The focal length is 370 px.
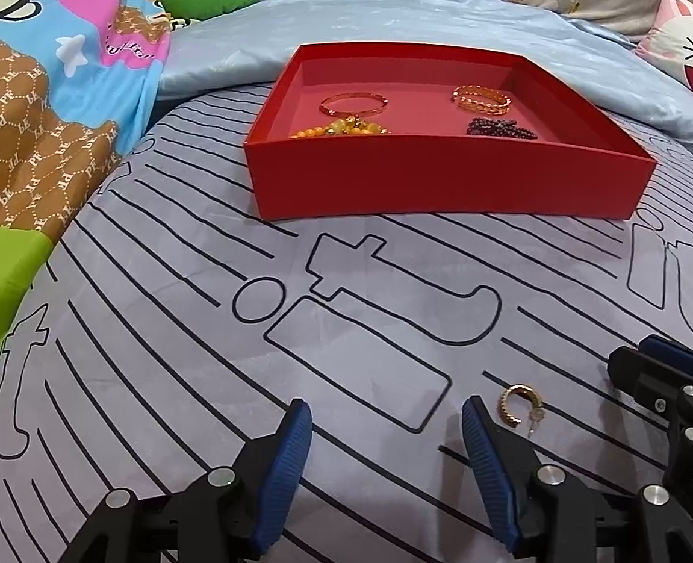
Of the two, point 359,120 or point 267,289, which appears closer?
point 267,289

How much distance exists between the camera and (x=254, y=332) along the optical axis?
0.510ft

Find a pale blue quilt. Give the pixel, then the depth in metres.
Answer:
(385, 20), 0.477 metres

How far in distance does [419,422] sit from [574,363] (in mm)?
75

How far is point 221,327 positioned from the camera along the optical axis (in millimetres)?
157

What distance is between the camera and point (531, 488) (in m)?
0.066

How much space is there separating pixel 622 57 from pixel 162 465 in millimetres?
1076

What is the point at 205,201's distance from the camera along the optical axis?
8.75 inches

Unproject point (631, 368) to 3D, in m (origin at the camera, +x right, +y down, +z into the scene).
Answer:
(0.113, 0.033, 0.112)

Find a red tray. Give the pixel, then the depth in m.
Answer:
[445,182], 0.184 m

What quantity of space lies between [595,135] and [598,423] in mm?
219

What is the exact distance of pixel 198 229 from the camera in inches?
8.04

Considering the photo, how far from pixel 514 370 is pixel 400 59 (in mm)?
334

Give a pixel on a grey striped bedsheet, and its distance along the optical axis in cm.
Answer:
(156,339), 15.4 cm

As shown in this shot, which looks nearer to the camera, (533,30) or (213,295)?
(213,295)

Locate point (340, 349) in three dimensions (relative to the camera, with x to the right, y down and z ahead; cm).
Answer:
(-0.3, 2.7, 14.8)

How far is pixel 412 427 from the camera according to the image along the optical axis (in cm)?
12.4

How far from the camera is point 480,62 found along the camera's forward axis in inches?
12.98

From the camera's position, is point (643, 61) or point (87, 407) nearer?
point (87, 407)

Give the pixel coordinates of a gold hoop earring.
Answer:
(517,405)

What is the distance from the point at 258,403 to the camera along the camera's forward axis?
0.438 feet
